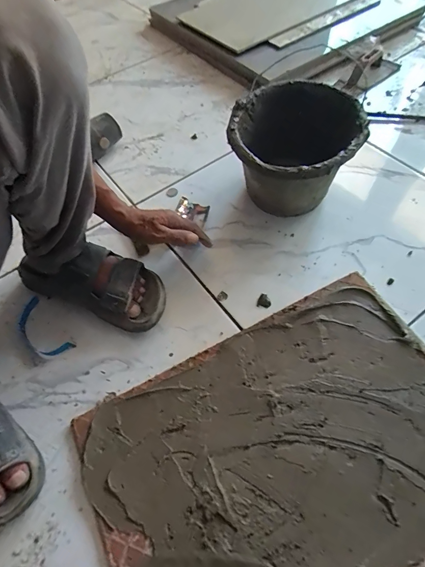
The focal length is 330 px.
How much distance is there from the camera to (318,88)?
0.584m

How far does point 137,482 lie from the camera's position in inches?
16.79

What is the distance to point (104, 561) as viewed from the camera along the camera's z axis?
39.8 cm

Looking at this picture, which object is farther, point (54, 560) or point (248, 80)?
point (248, 80)

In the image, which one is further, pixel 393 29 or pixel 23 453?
pixel 393 29

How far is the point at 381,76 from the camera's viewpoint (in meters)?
0.848

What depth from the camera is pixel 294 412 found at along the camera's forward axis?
45.6 cm

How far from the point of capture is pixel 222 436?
44.6cm

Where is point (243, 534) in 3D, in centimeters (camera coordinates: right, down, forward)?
(3.5, 28.8, 39.2)

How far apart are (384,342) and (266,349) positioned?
0.173 m

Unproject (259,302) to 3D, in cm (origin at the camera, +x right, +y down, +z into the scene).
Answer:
(7.7, 3.1, 55.2)

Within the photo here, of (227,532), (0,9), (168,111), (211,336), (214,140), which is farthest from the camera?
(168,111)

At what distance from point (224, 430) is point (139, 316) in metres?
0.208

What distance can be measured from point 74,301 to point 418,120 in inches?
32.22

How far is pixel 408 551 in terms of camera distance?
37.5 centimetres

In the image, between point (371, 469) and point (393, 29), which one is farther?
point (393, 29)

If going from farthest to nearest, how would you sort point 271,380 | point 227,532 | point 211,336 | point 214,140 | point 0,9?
point 214,140 → point 211,336 → point 271,380 → point 227,532 → point 0,9

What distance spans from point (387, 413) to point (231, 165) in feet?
1.686

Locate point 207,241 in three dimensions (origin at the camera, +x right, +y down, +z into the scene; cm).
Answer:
(-0.8, -7.1, 55.4)

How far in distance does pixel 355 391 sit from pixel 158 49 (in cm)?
111.2

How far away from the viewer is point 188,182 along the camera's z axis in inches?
27.63

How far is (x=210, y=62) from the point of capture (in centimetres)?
95.0

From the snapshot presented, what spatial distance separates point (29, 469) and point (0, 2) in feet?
1.555
